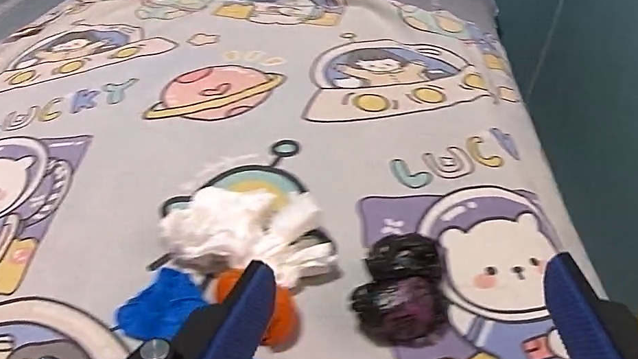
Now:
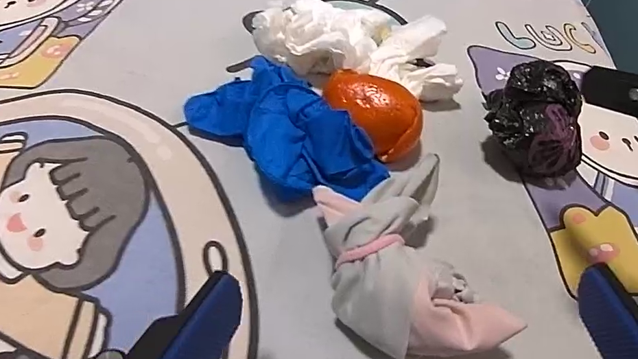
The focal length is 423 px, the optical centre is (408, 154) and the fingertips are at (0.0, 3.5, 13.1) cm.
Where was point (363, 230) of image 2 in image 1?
out of view
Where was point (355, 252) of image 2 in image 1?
out of view
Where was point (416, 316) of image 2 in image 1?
out of view
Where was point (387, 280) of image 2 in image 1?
out of view
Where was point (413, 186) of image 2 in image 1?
out of view
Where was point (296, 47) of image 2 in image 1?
[193, 250]
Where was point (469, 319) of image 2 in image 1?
out of view
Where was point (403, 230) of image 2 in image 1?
out of view
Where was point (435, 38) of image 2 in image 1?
[309, 218]
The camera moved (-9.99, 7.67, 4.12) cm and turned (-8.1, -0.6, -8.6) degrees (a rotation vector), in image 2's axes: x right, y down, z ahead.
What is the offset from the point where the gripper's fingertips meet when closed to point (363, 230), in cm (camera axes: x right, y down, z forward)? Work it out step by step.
Match in image 1: out of view, so can't triangulate
Depth: about 14.9 cm
Right of the camera = (x - centre x) * depth / focal length = (363 - 408) * 14.9 / 423 = -1.6 cm
Down from the camera = (y - centre y) * depth / focal length = (230 - 154) * 14.9 / 423 = 2.7 cm
From the fingertips = (right, down, depth) - fingertips = (-1.6, 2.7, 14.9) - (0.0, 3.5, 13.1) = (-1.6, -0.8, 1.8) cm
Between the fingers? no
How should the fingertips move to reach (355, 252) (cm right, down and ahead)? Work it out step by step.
Match in image 1: out of view, so can't triangulate
Depth: about 14.4 cm
Right of the camera: about -1.9 cm
Down from the camera: about 3.5 cm
From the fingertips = (right, down, depth) - fingertips = (-1.9, 3.5, 14.4) - (0.0, 3.5, 13.1) = (-1.9, 0.0, 1.3) cm
Between the fingers? maybe
